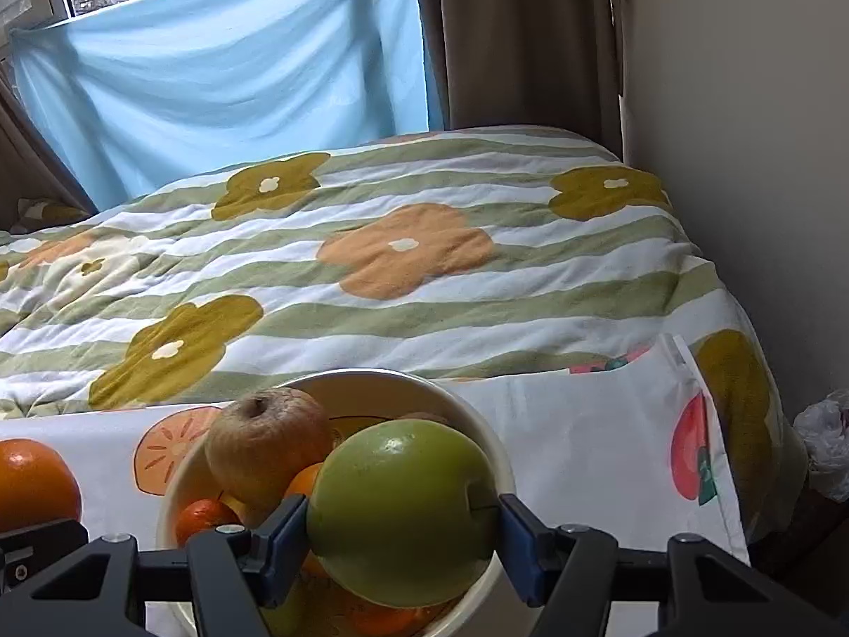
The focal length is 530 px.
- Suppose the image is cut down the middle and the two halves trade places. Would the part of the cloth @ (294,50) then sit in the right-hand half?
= yes
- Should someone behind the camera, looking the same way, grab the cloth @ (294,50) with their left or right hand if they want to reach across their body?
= right
